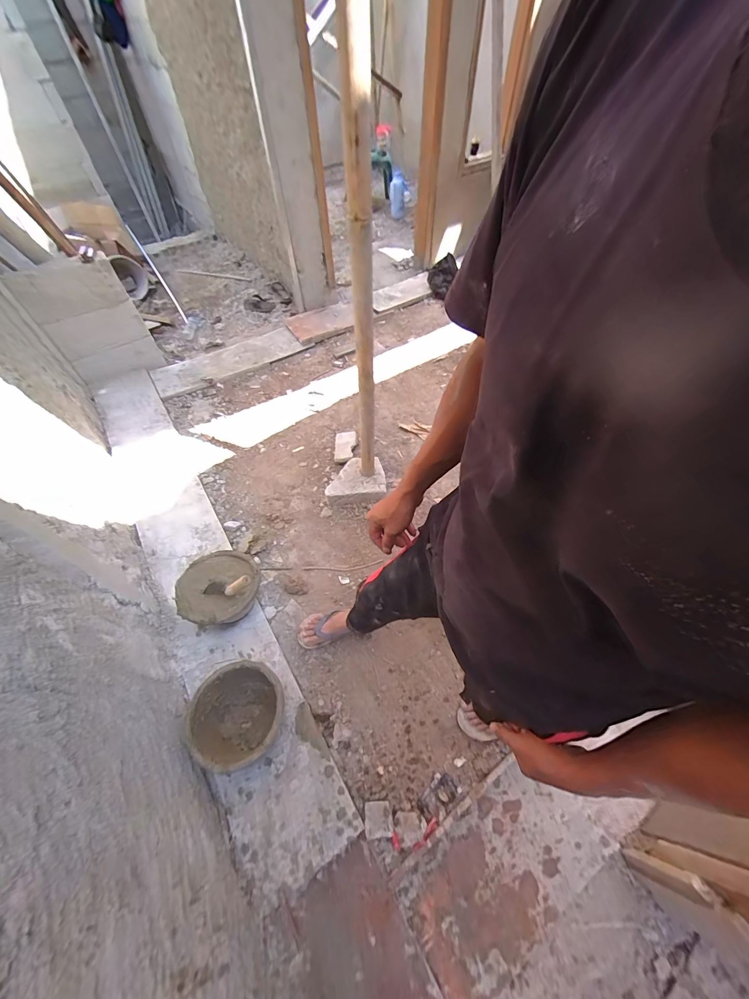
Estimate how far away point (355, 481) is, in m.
1.538
